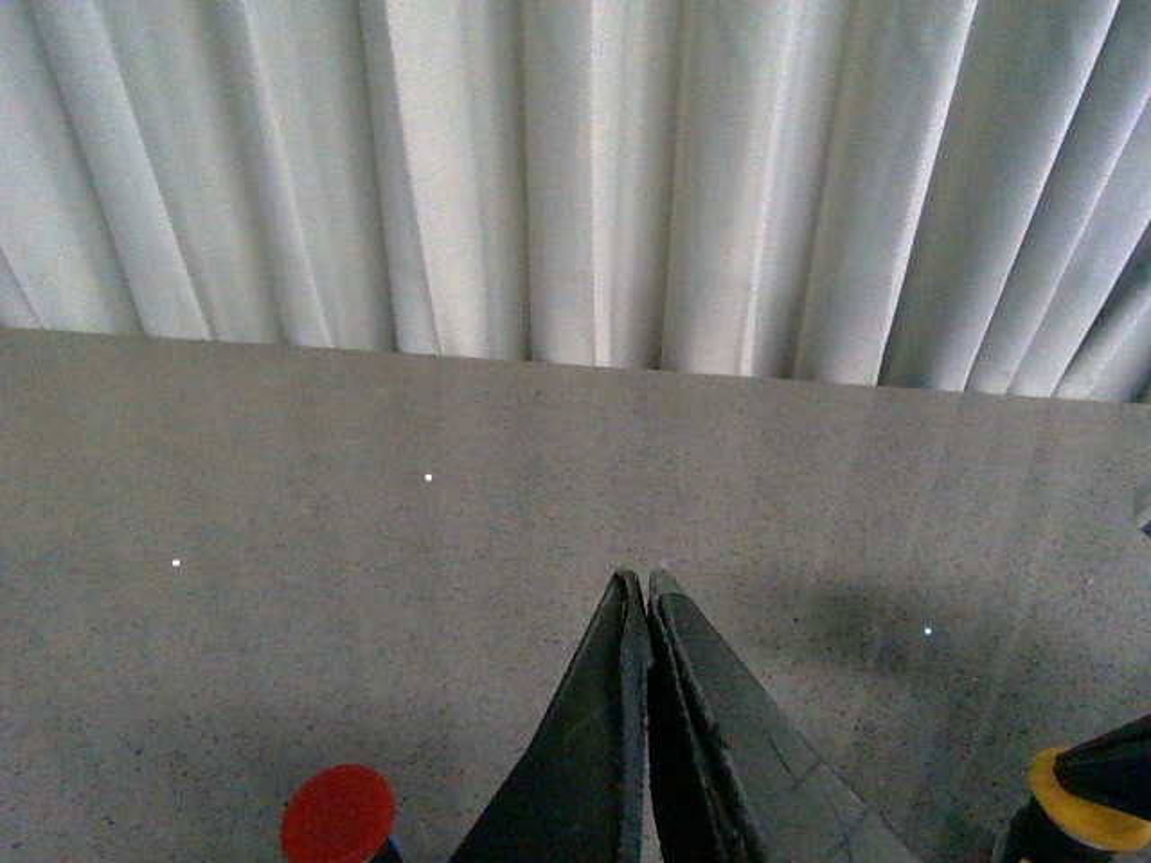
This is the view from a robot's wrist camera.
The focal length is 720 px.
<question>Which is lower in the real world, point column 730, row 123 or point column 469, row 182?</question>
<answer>Point column 469, row 182</answer>
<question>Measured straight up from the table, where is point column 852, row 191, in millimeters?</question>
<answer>182 mm</answer>
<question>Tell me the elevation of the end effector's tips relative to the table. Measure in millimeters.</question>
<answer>237 mm</answer>
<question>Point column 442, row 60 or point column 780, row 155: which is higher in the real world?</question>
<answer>Point column 442, row 60</answer>
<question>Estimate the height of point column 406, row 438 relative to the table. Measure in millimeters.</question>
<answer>0 mm</answer>
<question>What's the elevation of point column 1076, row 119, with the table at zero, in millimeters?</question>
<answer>244 mm</answer>
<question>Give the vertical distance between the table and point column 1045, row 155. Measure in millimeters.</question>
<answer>219 mm</answer>
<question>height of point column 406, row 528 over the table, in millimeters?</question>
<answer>0 mm</answer>
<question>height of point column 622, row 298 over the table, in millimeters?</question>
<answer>72 mm</answer>
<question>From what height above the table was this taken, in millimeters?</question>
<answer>308 mm</answer>
